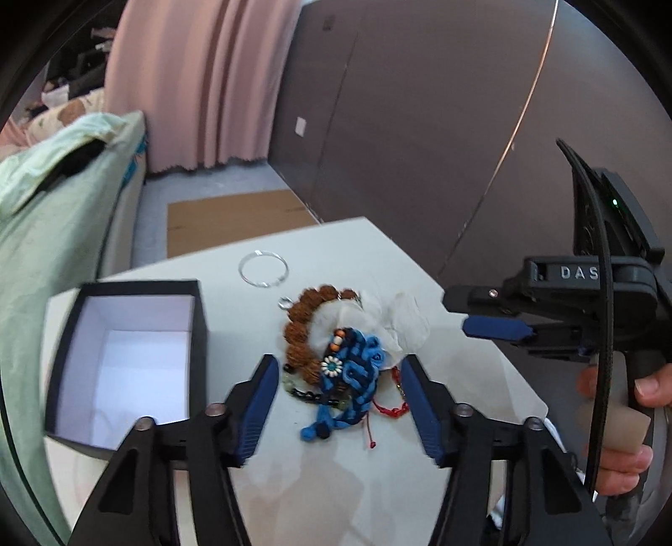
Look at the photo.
How far is the white table at column 319, row 475 to the open black box at column 126, row 357?

Approx. 16.9 cm

Nearer to camera: the dark panelled wall at column 420, row 126, or the spot at pixel column 434, row 345?

The spot at pixel column 434, row 345

For this image, determine the depth of the white table at column 319, row 475.

Approx. 13.9 cm

depth check: the spot at pixel column 178, row 176 vs the spot at pixel column 182, row 312, which is farther

The spot at pixel column 178, row 176

What depth would a depth sensor at the camera report for the open black box at column 126, row 357?

Approx. 14.8 cm

The white cloth pouch at column 399, row 319 and the spot at pixel column 333, row 172: how much farther off is the second one?

Approx. 78.6 cm

Depth to the spot at pixel column 385, row 198, please.

Approx. 79.0 cm

